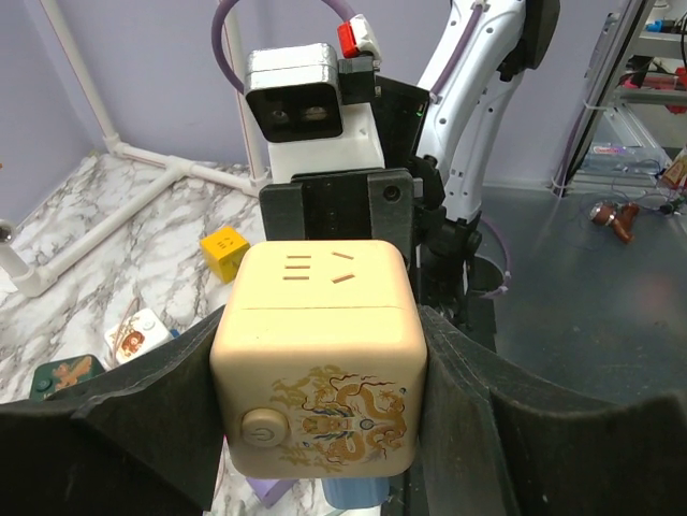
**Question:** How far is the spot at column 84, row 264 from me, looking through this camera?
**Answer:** 71.5 centimetres

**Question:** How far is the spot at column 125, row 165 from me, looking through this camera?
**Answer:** 92.2 centimetres

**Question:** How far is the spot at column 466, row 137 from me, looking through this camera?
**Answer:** 50.5 centimetres

